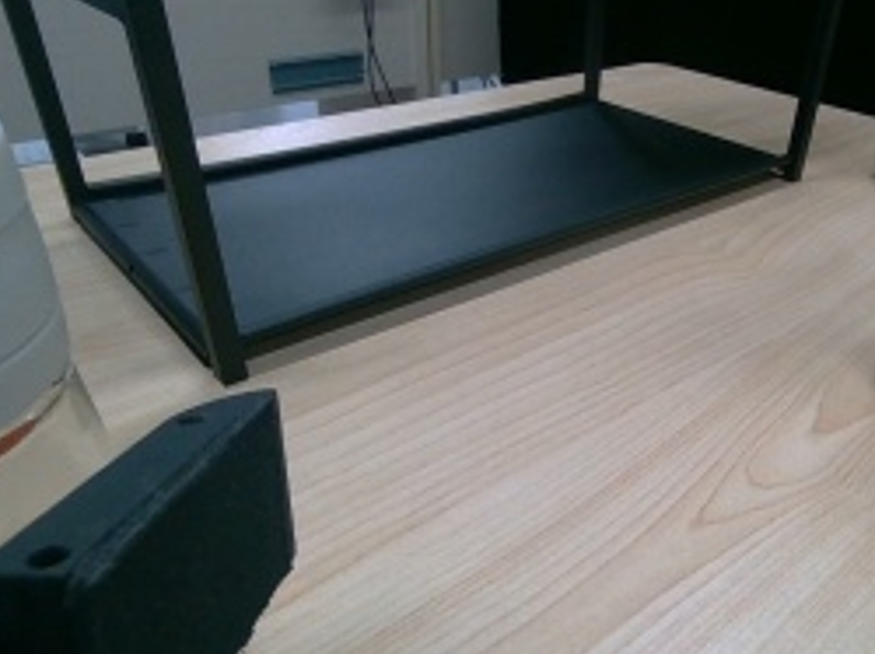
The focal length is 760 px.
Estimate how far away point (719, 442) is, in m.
0.274
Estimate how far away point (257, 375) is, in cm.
29.4
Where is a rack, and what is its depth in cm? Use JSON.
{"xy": [271, 246], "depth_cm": 37.3}
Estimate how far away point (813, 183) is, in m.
0.520
